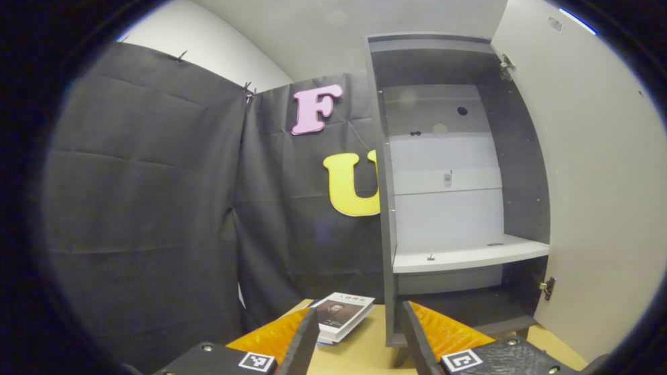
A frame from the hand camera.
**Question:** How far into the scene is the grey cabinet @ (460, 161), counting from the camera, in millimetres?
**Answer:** 612 mm

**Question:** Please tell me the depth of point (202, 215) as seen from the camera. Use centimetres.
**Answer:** 88.1 cm

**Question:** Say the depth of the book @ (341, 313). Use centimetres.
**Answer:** 53.7 cm

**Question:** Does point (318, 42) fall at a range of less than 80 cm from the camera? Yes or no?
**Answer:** No

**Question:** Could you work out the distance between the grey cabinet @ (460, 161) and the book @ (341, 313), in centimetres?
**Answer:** 67.0 cm

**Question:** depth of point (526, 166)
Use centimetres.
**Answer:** 37.8 cm

